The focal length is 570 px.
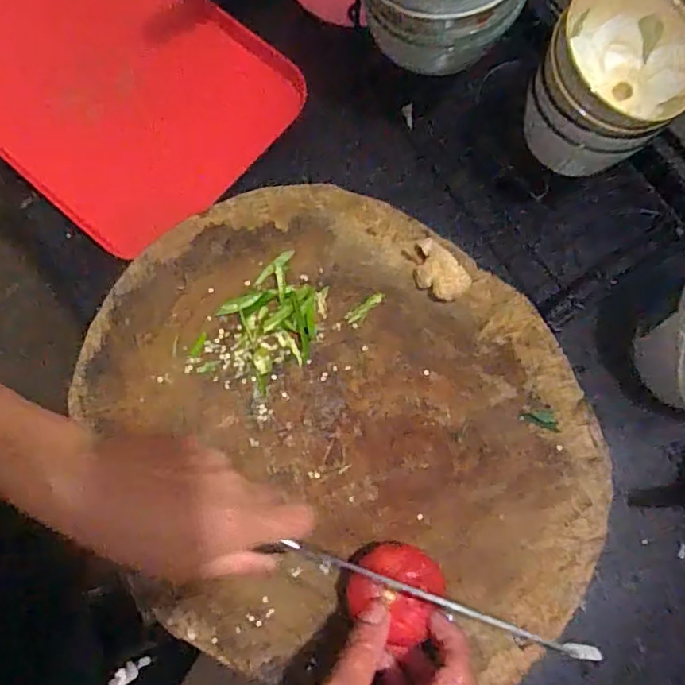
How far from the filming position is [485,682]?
39.3 cm

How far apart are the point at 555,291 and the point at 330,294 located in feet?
0.741

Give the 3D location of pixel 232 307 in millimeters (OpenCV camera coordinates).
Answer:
(-89, -28, 459)

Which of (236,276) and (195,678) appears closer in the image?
(195,678)

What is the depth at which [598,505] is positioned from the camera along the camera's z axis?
42.4 centimetres

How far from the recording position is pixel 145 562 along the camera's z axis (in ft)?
0.987

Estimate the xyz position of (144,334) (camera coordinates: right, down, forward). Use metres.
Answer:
(-0.161, -0.007, 0.461)

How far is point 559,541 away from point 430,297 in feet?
0.691

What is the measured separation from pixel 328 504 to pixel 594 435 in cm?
21.3

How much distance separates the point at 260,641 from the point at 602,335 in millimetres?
398

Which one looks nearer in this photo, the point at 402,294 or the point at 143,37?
the point at 402,294

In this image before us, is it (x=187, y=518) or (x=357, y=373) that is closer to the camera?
(x=187, y=518)

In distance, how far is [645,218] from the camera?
1.658ft

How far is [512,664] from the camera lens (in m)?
0.396

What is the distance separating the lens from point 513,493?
1.402 feet

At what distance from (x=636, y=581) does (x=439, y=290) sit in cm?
30.6

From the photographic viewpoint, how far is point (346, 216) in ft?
1.589

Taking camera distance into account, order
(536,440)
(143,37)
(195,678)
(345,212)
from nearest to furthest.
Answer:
(195,678)
(536,440)
(345,212)
(143,37)

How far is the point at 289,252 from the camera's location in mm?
476

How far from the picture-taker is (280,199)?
488mm

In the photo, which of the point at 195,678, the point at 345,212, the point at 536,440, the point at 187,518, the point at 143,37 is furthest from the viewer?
the point at 143,37

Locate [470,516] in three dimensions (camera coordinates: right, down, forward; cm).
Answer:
(9.6, 13.1, 42.5)

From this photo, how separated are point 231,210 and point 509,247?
262 mm
